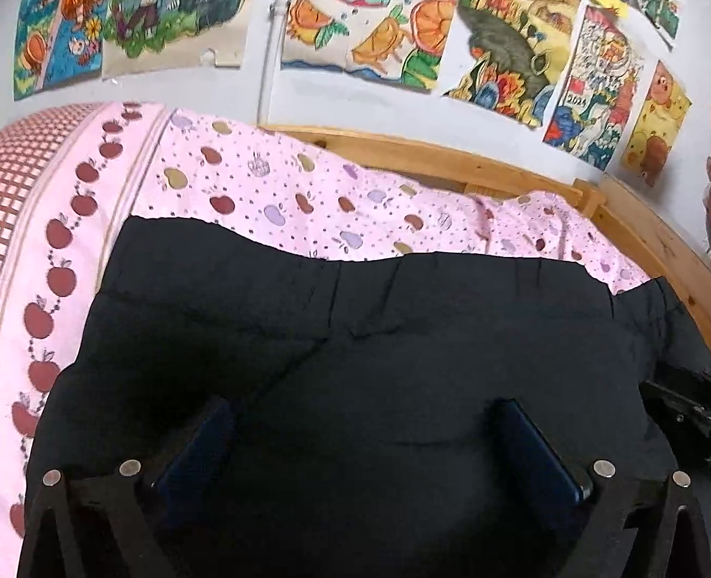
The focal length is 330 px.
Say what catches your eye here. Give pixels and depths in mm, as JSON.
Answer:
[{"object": "pink bedsheet", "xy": [275, 193], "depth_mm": 250}]

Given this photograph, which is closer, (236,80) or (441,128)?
(236,80)

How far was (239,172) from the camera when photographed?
9.26 inches

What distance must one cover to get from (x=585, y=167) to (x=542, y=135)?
0.183 m

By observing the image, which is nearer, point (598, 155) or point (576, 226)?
point (576, 226)

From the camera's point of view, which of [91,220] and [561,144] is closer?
[91,220]

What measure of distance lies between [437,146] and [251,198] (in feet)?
1.289

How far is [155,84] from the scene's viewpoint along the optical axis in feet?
1.231

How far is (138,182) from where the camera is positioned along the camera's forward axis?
173mm

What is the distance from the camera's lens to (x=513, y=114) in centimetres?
52.1

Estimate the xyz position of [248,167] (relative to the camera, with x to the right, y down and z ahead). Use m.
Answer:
(-0.087, -0.100, 0.244)

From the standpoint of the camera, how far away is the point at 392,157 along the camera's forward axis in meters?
0.494

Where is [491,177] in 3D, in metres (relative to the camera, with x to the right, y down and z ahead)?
(0.250, -0.208, 0.540)

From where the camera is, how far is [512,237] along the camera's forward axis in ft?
1.131

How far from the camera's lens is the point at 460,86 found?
477mm

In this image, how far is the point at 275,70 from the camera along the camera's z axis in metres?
0.417

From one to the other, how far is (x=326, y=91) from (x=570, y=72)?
0.499m

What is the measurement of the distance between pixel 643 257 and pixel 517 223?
0.409 m
